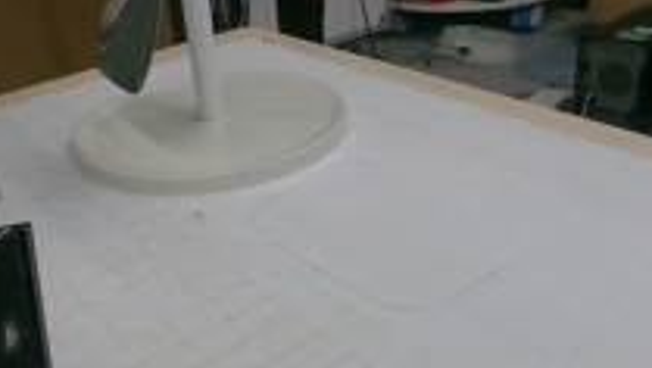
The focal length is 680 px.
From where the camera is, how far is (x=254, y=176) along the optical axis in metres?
0.438

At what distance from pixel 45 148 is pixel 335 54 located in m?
0.327

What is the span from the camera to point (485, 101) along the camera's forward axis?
57.6 cm

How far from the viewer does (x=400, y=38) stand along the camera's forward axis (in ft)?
9.490

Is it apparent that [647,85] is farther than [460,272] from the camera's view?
Yes

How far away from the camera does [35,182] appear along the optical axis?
0.462 metres

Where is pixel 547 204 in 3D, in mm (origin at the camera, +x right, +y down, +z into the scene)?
(129, 12, 403)

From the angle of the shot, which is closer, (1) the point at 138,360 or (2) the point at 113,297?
(1) the point at 138,360

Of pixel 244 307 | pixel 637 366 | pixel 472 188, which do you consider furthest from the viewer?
pixel 472 188

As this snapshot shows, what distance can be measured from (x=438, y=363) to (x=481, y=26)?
2.801 m

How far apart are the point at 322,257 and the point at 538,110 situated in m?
0.264

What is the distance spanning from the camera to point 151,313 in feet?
1.077

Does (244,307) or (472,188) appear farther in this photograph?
(472,188)

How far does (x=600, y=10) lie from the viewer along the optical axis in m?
2.590

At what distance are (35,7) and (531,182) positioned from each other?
171.3 cm

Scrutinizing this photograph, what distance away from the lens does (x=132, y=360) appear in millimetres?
299

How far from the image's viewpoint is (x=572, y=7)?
10.388ft

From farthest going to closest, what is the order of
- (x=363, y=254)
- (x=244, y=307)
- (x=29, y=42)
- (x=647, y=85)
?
(x=29, y=42), (x=647, y=85), (x=363, y=254), (x=244, y=307)

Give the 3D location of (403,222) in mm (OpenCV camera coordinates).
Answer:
(44, 23, 392)

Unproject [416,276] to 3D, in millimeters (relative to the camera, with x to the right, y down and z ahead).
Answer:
(46, 47, 347)

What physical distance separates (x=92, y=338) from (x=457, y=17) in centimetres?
281.2

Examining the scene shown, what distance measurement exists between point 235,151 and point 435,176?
5.29 inches

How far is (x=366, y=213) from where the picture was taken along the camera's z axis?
404 mm
